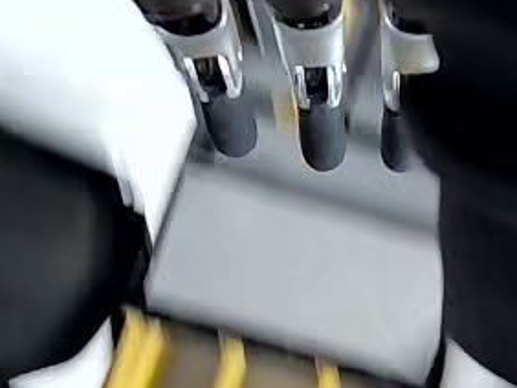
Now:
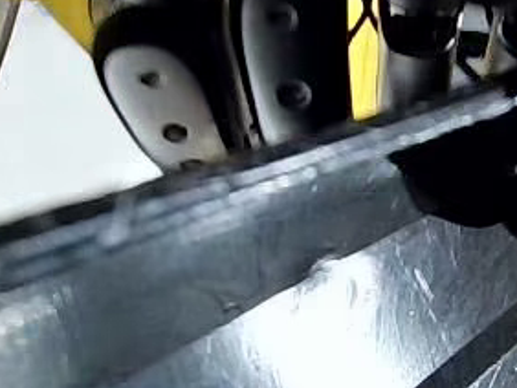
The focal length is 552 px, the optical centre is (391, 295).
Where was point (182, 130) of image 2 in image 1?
moved
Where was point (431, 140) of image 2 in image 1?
moved
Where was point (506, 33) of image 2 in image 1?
on the gripper
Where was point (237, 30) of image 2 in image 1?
on the gripper
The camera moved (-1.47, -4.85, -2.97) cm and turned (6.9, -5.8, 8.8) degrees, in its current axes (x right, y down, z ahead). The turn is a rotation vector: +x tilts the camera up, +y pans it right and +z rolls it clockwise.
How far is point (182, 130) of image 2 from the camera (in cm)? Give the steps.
Match in image 1: it moved, so can't triangulate
Estimated depth ≈ 8.5 cm
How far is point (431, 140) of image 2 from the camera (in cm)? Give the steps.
Match in image 1: it moved, so can't triangulate
Estimated depth ≈ 8.2 cm
